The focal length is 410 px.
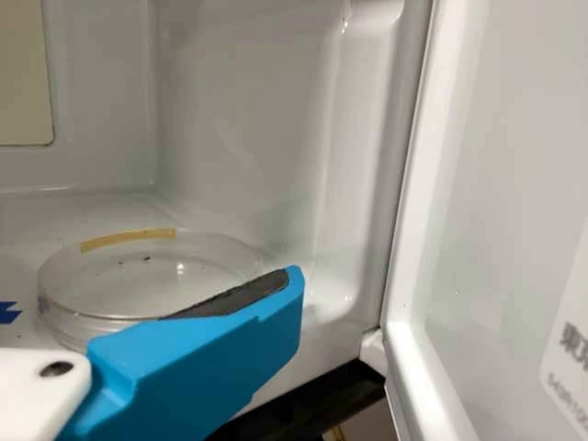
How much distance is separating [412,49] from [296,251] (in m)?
0.113

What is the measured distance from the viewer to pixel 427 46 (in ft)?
0.483

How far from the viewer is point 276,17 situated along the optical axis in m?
0.211

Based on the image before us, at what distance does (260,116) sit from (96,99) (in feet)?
0.563

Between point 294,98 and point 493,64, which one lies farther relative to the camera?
point 294,98

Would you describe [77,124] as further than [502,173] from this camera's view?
Yes

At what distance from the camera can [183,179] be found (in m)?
0.332

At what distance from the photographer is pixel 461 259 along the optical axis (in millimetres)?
136

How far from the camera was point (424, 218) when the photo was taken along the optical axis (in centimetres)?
15.7

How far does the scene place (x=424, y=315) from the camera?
160 millimetres

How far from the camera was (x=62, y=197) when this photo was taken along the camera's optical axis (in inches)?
12.91

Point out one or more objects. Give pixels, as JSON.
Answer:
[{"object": "petri dish", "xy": [139, 286]}]

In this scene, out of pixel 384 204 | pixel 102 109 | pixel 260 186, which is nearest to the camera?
pixel 384 204

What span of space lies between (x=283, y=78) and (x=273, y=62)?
0.013 metres

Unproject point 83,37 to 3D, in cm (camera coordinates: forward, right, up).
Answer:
(31.3, -15.9, 13.7)

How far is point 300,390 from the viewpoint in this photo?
19.1 cm

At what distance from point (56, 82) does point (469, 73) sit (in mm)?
300

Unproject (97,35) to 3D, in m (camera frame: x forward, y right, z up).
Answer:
(0.318, -0.150, 0.141)
